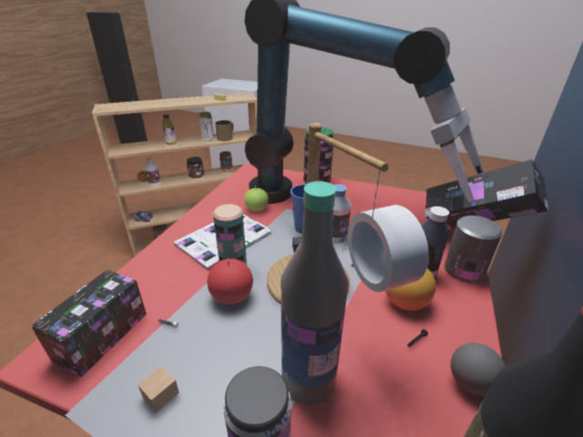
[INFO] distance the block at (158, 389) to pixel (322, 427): 213 millimeters.
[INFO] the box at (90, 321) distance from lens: 484 millimeters.
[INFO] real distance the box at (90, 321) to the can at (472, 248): 617 millimeters.
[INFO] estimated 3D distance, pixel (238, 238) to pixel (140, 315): 202 millimeters.
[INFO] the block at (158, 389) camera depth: 447 millimeters.
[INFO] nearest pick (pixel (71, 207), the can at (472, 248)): The can at (472, 248).
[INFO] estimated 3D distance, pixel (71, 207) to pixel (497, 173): 2665 millimeters.
